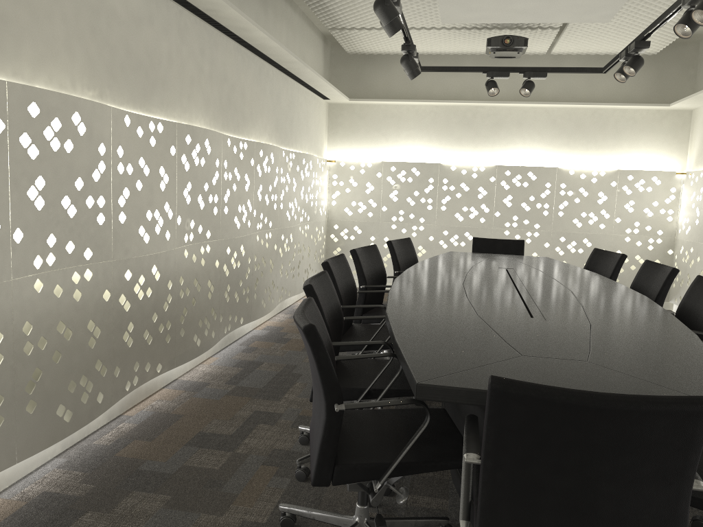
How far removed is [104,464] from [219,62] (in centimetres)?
245

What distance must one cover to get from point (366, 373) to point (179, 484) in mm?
808

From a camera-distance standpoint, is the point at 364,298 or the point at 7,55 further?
the point at 364,298

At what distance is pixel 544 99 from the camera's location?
20.6ft

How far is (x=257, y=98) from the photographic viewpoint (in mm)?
4452

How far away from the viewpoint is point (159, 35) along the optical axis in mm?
3020

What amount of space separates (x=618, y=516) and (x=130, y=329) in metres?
2.35

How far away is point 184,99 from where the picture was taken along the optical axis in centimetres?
332

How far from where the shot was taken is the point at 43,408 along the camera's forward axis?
2.24 meters

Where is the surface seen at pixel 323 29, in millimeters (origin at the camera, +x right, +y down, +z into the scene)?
(-284, -2338, 6071)

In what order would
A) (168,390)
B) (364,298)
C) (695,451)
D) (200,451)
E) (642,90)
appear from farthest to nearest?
(642,90) → (364,298) → (168,390) → (200,451) → (695,451)

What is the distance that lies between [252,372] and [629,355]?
7.66 ft

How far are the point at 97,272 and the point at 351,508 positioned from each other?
1407 mm

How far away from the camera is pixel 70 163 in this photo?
2301 mm

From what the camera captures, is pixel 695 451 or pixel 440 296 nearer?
pixel 695 451

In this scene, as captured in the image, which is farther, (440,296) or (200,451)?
(440,296)

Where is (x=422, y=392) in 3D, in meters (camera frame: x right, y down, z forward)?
(0.17, 0.31, 1.46)

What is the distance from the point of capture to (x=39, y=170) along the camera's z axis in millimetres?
2143

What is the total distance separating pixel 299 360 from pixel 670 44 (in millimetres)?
4929

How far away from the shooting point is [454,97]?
21.1ft

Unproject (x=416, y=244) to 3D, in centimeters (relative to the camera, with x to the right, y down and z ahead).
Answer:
(70, -20, 656)

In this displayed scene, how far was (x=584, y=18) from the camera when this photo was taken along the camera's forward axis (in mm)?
3562

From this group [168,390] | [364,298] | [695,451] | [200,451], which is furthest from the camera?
[364,298]
